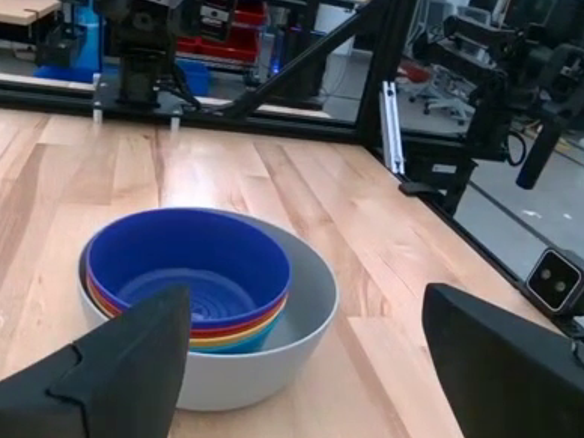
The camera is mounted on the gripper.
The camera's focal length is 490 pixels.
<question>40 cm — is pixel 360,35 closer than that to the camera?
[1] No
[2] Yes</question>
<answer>1</answer>
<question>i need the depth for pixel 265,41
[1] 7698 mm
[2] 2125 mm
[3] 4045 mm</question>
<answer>3</answer>
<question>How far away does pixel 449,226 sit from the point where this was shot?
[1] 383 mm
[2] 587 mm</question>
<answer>2</answer>
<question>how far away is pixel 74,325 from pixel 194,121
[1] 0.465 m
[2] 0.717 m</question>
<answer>1</answer>
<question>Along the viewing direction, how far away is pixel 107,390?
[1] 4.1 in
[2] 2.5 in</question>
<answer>2</answer>
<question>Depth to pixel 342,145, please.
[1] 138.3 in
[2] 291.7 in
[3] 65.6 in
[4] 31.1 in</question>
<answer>4</answer>
